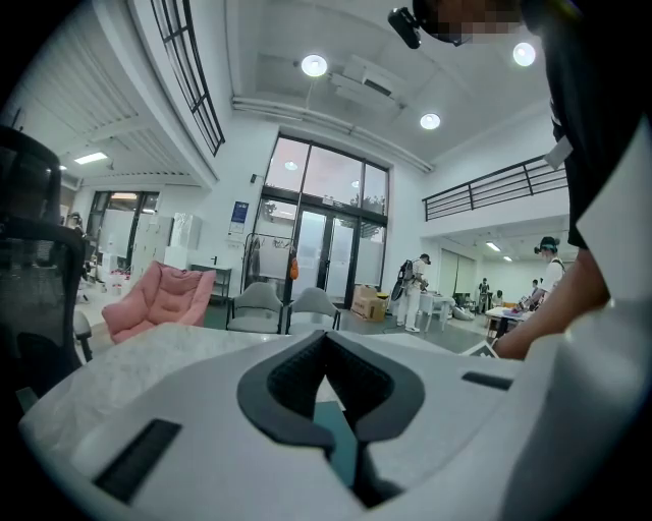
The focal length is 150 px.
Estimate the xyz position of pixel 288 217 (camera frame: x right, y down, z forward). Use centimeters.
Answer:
(-83.9, -97.9, 352.0)

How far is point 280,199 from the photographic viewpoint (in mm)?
3455

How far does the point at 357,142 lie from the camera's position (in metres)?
3.816

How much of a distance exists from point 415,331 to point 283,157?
5215mm

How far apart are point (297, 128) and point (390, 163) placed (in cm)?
298.0

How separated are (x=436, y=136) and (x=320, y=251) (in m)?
4.876

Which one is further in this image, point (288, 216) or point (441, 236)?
point (441, 236)

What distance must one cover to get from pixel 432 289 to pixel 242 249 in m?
5.798

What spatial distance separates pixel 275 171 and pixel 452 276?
22.401 ft

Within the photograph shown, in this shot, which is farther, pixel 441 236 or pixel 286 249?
pixel 441 236

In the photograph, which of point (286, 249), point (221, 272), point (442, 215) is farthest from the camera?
point (442, 215)

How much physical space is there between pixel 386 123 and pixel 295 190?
10.841ft

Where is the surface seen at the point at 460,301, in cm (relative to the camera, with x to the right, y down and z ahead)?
(508.2, 161.5, 449.3)

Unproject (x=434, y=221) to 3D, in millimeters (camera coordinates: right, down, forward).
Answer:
(3352, -1134, 4027)

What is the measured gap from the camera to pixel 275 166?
3416 mm

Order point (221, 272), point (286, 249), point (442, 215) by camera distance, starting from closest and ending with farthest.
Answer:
point (221, 272) < point (286, 249) < point (442, 215)

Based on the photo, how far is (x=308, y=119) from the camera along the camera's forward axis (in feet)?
10.387

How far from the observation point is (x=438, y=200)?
3.890 m

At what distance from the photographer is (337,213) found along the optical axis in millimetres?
3971

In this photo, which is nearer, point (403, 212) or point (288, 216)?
point (288, 216)

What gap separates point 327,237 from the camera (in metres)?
3.872

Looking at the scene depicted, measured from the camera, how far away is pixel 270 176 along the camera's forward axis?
336.9 centimetres

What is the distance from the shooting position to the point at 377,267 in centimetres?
433.8
